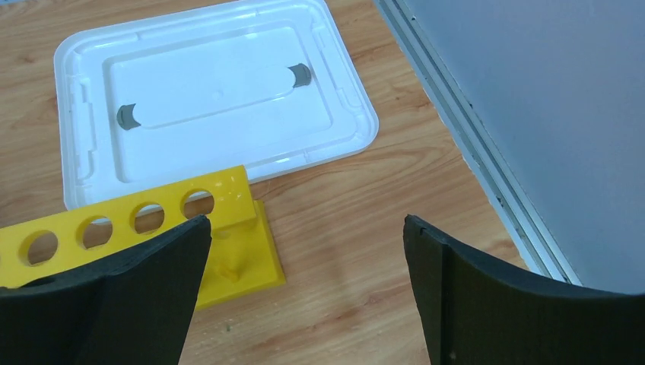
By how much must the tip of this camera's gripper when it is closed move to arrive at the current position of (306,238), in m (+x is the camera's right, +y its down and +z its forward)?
(-0.006, 0.033, 0.147)

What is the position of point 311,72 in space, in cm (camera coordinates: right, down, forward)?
(-0.9, -11.8, 35.8)

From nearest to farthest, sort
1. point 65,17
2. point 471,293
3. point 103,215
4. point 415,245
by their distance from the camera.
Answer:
point 471,293, point 415,245, point 103,215, point 65,17

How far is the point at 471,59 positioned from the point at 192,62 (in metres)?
0.321

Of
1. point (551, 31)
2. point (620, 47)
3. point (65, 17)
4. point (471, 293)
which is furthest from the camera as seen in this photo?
point (65, 17)

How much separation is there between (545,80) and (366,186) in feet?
0.646

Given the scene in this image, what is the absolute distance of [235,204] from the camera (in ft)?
0.688

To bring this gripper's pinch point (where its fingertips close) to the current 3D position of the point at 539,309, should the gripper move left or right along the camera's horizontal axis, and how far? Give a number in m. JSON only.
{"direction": "right", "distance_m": 0.045}

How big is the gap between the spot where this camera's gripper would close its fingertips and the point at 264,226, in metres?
0.145

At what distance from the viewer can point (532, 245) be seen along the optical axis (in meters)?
0.348

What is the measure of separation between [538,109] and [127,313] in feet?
1.236

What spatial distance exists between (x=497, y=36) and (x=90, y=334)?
1.324 ft

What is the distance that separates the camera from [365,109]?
1.106ft

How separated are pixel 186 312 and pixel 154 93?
285 mm

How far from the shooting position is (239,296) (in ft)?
0.903

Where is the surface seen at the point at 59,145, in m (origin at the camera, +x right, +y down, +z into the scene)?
(-0.253, -0.034, 0.316)

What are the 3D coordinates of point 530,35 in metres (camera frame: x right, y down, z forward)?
(0.199, -0.137, 0.305)

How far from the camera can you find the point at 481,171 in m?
0.370

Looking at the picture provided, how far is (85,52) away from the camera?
0.348 metres

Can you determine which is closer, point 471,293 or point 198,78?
point 471,293

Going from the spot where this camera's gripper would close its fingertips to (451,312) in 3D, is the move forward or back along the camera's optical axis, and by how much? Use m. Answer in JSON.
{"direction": "back", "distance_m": 0.054}

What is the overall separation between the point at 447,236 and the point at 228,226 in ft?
0.452

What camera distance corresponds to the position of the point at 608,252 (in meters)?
0.308

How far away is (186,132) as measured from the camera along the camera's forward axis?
0.324 metres

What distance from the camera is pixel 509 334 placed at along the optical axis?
66 mm

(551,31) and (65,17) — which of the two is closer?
(551,31)
